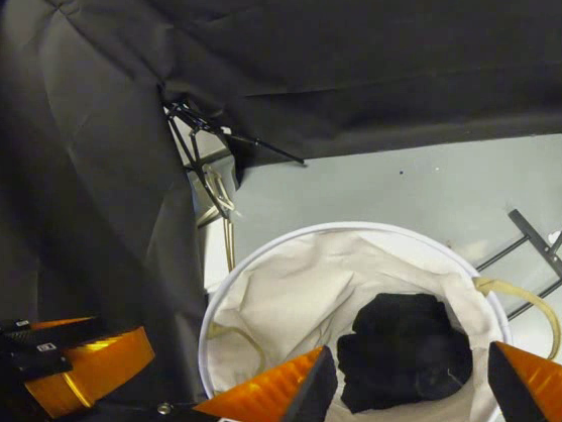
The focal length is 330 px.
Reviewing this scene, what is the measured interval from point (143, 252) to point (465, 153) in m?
1.102

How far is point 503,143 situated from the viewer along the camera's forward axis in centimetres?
85.5

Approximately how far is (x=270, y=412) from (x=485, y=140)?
3.670ft

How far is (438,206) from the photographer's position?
2.997ft

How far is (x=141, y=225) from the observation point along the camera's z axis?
3.113 feet

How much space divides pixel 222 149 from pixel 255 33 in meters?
0.544

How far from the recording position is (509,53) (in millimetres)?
568

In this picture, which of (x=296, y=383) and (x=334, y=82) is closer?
(x=296, y=383)

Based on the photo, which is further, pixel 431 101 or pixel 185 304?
pixel 185 304

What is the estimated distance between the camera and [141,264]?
91.0cm

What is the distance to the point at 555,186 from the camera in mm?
724

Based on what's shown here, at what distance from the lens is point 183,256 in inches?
42.41

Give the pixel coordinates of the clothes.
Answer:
[404, 351]

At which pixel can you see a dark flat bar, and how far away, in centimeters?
(549,255), 67.0 centimeters

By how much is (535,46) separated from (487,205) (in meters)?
0.571

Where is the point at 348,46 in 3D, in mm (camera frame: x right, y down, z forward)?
(136, -471, 707)

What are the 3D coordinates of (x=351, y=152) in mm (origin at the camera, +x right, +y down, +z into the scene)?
(251, -240, 1133)

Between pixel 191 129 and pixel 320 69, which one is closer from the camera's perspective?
pixel 320 69

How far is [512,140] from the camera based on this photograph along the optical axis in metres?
0.843

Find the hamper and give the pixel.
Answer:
(277,289)
